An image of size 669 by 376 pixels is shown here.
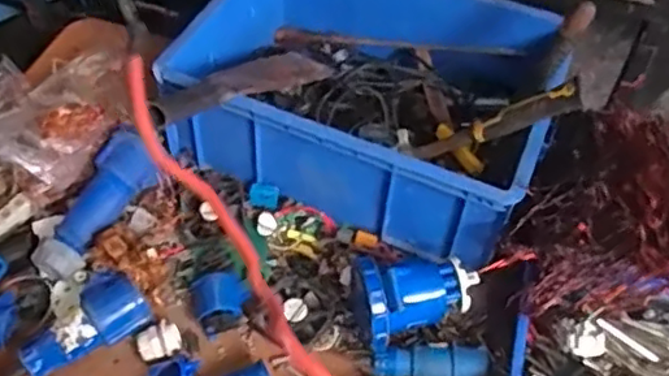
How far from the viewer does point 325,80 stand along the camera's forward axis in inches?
40.79

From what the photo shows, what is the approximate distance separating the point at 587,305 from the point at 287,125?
40.4cm

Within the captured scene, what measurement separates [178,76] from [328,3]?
0.329 meters

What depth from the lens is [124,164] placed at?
928 millimetres

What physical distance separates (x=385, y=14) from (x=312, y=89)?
204mm

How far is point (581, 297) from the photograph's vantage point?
32.98 inches

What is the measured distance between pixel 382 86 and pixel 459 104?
4.93 inches

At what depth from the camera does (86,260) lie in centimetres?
90.2

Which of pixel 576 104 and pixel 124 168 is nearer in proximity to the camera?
pixel 576 104

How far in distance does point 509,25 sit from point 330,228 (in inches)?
16.17

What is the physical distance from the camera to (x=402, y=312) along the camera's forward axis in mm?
818

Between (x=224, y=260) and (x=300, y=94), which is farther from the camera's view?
(x=300, y=94)

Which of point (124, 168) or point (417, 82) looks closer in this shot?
point (124, 168)

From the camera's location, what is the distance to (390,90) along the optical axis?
104.6 centimetres

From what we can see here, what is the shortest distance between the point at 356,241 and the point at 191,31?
355mm

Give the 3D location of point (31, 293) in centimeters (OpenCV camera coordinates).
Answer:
(-36.2, 12.5, 87.6)

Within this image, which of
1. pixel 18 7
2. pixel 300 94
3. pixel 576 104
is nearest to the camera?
pixel 576 104

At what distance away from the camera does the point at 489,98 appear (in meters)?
1.069

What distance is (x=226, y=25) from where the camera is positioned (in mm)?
1010

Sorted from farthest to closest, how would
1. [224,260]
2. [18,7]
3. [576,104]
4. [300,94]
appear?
1. [18,7]
2. [300,94]
3. [224,260]
4. [576,104]

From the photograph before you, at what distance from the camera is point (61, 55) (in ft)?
3.717

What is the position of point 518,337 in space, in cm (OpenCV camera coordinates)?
(20.1, 16.2, 79.5)

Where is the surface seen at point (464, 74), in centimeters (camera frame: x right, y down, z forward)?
(19.6, -17.1, 108.0)
